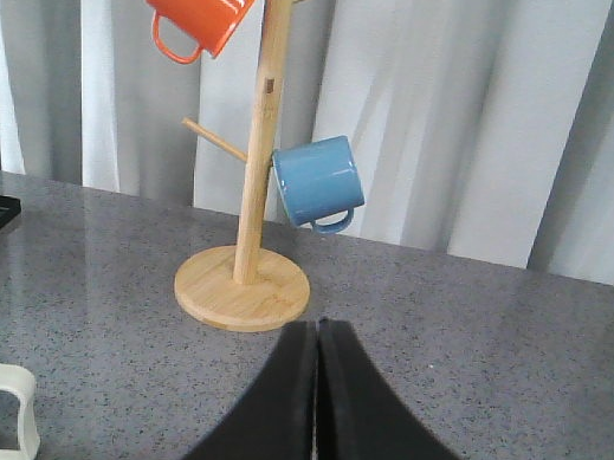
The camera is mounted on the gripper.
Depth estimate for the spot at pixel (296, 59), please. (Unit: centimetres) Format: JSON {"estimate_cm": 63.4}
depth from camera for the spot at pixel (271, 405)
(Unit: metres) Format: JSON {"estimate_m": 0.082}
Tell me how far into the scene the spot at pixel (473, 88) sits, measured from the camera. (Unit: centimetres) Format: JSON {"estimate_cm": 62.1}
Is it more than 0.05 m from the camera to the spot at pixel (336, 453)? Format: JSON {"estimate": true}
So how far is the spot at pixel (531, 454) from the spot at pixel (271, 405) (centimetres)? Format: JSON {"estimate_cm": 42.6}
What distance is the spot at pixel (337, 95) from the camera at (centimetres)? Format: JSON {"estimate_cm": 62.7}
